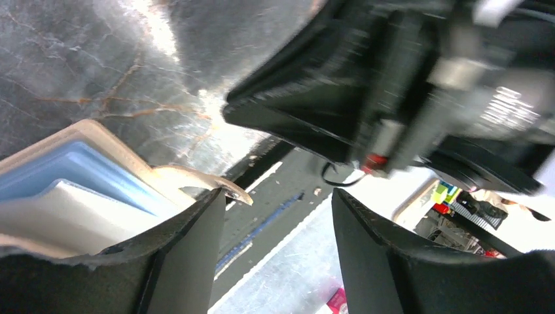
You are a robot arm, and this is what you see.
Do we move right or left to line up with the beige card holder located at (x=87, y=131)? left
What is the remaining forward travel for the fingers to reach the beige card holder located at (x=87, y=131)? 1.2 cm
